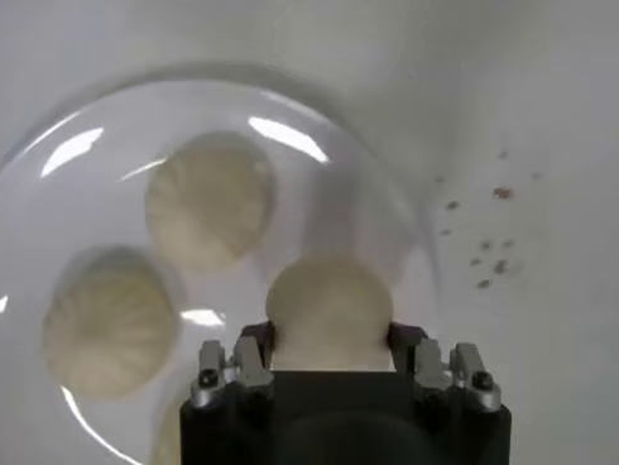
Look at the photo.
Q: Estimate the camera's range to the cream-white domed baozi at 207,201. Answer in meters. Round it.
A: It's 0.33 m away.
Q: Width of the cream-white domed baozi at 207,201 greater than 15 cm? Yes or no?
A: No
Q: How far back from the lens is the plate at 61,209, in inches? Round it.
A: The plate at 61,209 sits about 12 in away.
